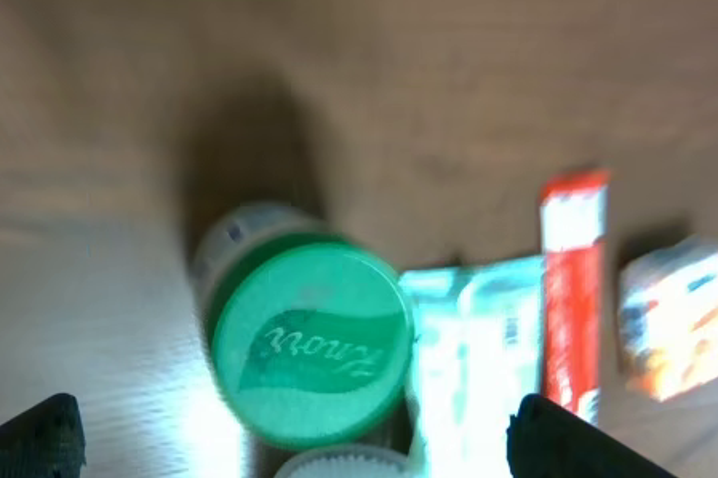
The remaining forward travel before the fingers are even with the green-lidded jar is 61 millimeters.
The gap from the gripper tips to the red packet near (573,199) is around 234 millimeters.
